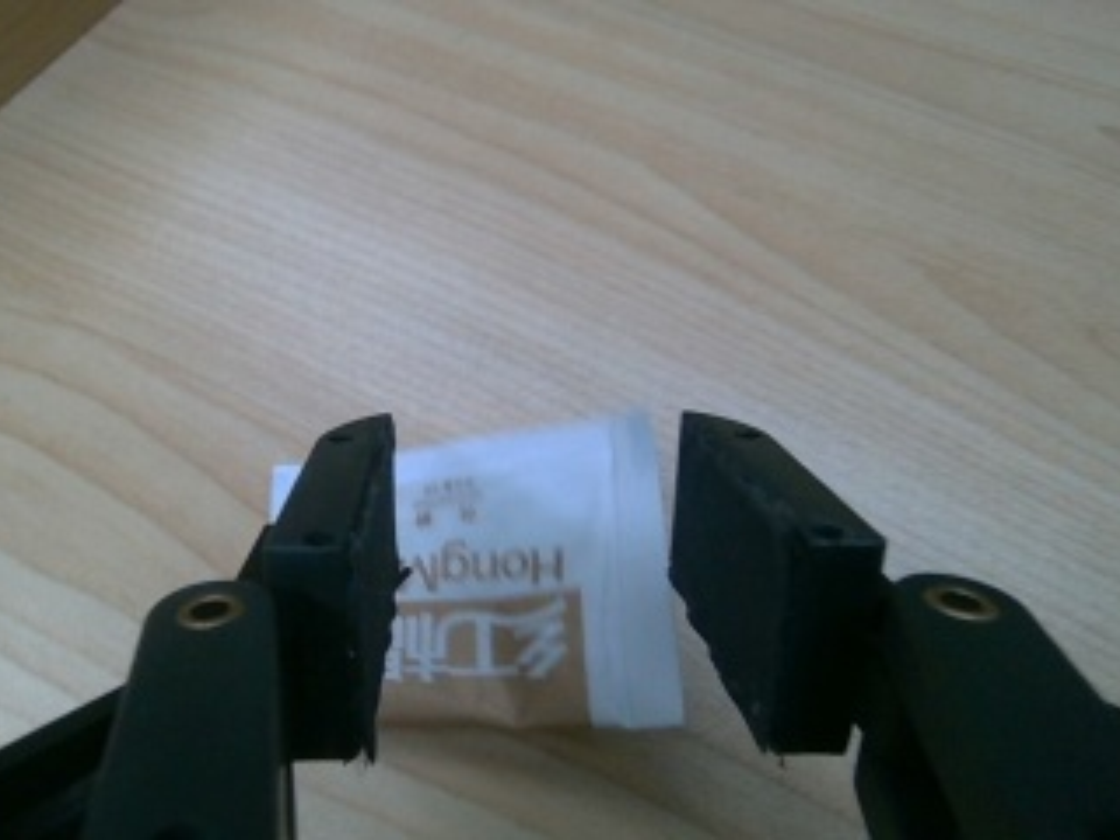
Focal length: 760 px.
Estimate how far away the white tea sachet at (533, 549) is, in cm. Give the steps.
True size ≈ 4.6 cm
Opposite edges: (533, 432), (533, 726)
Size in pixels = 726 - 432 = 294 px
Distance = focal length · true size / size in pixels = 760 · 4.6 / 294 = 11.9 cm
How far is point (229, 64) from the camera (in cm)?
19.5
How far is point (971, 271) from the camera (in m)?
0.155
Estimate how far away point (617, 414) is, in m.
0.146
